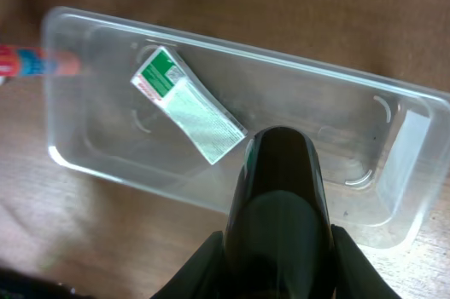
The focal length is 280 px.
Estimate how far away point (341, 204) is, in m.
0.321
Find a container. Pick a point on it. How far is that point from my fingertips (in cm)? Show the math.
Where the fingertips would meet: pixel (263, 246), depth ≈ 9.5 cm
Container: pixel (384, 124), depth ≈ 29.0 cm
Forward = object depth - fingertip depth = 29.0 - 9.5 = 19.5 cm
Right of the fingertips ≈ 12.7 cm
Down from the fingertips ≈ -5.6 cm
Straight-line distance = √(forward² + right² + down²) = √(19.5² + 12.7² + (-5.6)²) = 23.9 cm
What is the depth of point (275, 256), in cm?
7.1
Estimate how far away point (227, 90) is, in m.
0.304
